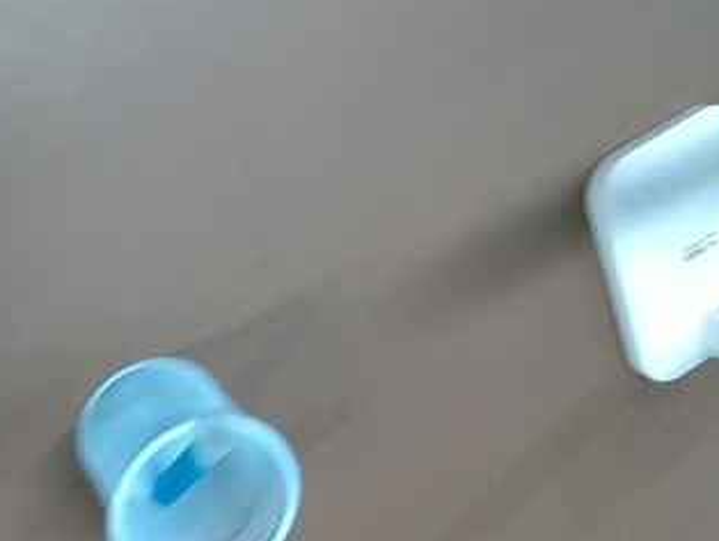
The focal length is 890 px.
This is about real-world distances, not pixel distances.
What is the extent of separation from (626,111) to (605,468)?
0.815 ft

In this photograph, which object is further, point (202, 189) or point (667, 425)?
point (667, 425)

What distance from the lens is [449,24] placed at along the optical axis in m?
0.510

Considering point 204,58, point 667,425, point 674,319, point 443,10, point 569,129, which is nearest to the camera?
point 204,58

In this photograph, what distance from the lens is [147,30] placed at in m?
0.438

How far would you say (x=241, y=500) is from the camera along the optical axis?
0.449 meters

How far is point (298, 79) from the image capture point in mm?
478

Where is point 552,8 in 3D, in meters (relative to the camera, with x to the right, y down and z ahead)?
(0.111, -0.150, 0.537)

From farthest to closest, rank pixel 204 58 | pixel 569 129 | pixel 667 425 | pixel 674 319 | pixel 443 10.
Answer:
pixel 667 425 → pixel 674 319 → pixel 569 129 → pixel 443 10 → pixel 204 58

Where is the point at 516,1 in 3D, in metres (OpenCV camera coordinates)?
(0.088, -0.151, 0.526)

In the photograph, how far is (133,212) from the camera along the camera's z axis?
0.452 metres

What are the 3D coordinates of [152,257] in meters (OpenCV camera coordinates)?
(-0.108, -0.006, 0.460)

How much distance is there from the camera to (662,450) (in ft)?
2.156

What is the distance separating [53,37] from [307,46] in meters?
0.129

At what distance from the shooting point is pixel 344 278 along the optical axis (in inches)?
20.17

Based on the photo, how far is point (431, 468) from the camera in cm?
56.7

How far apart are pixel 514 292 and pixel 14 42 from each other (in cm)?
32.2

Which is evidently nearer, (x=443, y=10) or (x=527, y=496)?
(x=443, y=10)

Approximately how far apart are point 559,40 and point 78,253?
0.999ft

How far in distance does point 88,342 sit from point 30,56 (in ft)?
0.468

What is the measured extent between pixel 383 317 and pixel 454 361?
2.42 inches

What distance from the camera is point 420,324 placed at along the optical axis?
54.1 centimetres

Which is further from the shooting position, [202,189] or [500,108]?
[500,108]
